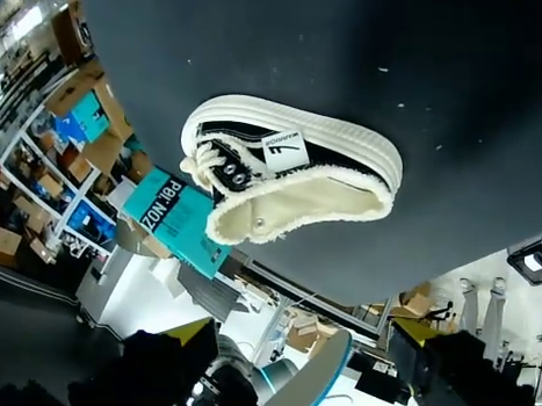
Q: To get to the shoebox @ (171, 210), must the shoe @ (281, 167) move right or left in the picture?
A: left
Q: Is the shoe narrow enough for the robot's fingers, which open to 20 centimetres?
A: Yes
Q: versus the shoe, is the shoebox farther or closer in camera depth?
A: farther
